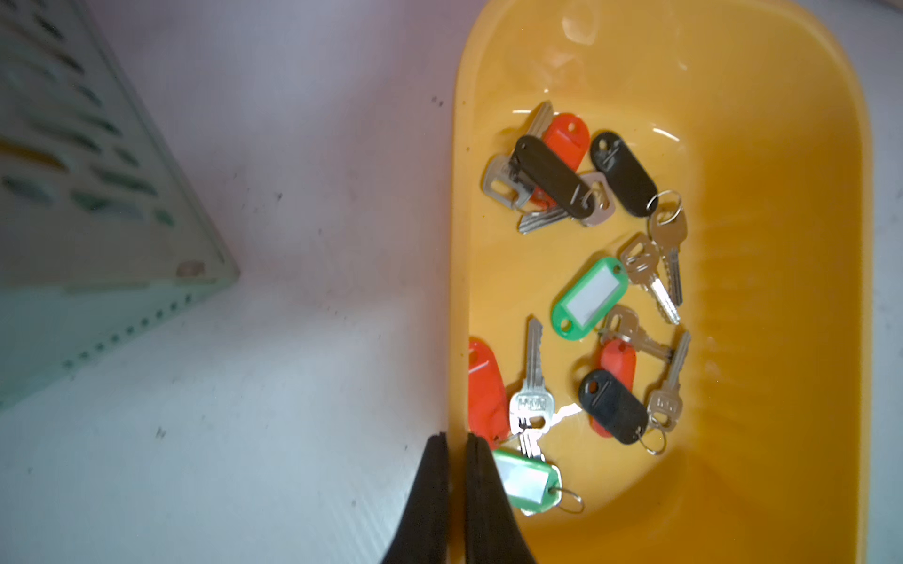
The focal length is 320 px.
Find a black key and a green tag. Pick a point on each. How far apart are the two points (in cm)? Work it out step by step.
Black key: pixel (631, 184), depth ~ 16.7 cm
Green tag: pixel (581, 310), depth ~ 16.6 cm
Offset across the image ~ 6.8 cm
Depth offset = 16.7 - 16.6 = 0.1 cm
Distance = sqrt(offset across the image**2 + depth offset**2) = sqrt(6.8**2 + 0.1**2) = 6.8 cm
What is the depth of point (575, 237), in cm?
16.8
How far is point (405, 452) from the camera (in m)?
0.161
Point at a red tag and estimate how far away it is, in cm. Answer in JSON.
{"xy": [487, 398], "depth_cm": 15.9}
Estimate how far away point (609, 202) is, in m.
0.168
